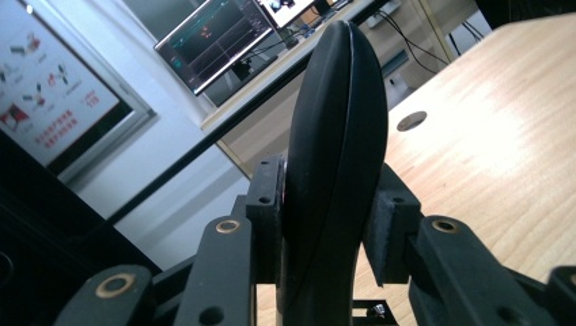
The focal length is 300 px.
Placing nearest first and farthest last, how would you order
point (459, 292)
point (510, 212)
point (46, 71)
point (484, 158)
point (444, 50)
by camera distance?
point (459, 292) → point (510, 212) → point (484, 158) → point (46, 71) → point (444, 50)

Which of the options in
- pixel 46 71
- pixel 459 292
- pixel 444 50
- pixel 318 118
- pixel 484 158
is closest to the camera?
pixel 459 292

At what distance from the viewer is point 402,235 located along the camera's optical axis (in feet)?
0.25

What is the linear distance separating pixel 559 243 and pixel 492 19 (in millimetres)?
1287

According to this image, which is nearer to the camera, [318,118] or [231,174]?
[318,118]

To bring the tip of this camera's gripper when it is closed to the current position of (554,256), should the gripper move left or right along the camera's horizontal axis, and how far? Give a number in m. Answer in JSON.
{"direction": "right", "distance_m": 0.175}

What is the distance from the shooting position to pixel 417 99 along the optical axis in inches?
20.17

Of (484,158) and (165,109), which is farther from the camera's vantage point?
(165,109)

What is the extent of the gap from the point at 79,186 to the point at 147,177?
299mm

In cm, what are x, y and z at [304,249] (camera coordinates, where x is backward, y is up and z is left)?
(-8.4, -2.5, -0.5)

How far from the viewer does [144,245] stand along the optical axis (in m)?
1.56

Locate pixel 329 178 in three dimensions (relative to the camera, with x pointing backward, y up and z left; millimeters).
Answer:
(-79, -4, -11)

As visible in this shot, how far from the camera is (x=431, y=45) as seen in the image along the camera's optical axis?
1429 mm

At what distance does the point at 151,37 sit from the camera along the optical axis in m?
1.80

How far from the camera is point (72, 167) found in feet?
4.27

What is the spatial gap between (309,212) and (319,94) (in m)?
0.03

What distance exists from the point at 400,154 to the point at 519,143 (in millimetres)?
145

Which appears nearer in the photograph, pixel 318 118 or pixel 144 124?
pixel 318 118

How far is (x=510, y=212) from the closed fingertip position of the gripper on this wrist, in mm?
225

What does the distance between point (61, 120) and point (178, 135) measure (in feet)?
1.54

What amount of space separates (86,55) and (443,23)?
5.245ft

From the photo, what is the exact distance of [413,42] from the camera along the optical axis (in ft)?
4.63

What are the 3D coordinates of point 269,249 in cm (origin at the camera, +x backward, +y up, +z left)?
(-7.9, -2.3, 0.5)

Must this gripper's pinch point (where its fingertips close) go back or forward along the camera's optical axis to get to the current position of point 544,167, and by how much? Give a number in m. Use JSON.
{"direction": "forward", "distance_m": 0.145}

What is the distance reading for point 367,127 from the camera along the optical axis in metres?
0.08

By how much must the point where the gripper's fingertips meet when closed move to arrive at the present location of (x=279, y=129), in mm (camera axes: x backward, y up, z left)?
(-1401, 178, 59)

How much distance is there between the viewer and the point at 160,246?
1581 mm
